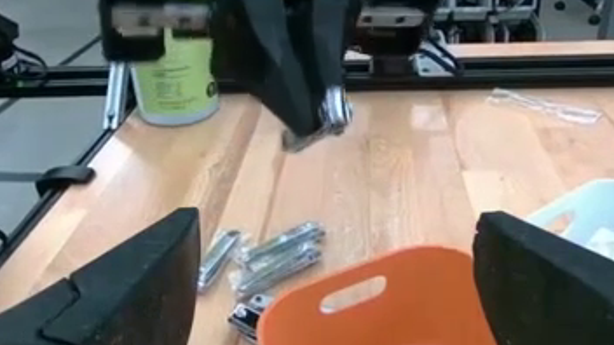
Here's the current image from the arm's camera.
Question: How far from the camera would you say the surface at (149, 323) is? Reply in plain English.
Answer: The surface at (149, 323) sits about 7.7 centimeters away.

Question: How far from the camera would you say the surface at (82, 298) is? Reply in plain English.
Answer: The surface at (82, 298) sits about 6.8 centimeters away.

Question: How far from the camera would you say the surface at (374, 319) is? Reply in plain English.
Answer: The surface at (374, 319) sits about 36.7 centimeters away.

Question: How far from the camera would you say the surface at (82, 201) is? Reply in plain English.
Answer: The surface at (82, 201) sits about 56.8 centimeters away.

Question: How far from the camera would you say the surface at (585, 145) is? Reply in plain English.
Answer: The surface at (585, 145) sits about 61.6 centimeters away.

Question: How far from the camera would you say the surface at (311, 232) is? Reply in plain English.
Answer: The surface at (311, 232) sits about 49.8 centimeters away.

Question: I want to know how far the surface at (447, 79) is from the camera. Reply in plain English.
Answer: It's roughly 75.1 centimeters from the lens.

